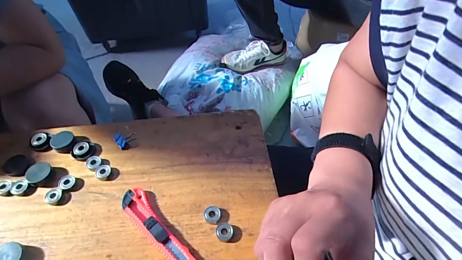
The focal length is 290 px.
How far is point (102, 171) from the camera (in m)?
0.398
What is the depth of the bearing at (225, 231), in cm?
35.1
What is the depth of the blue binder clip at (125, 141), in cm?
44.1
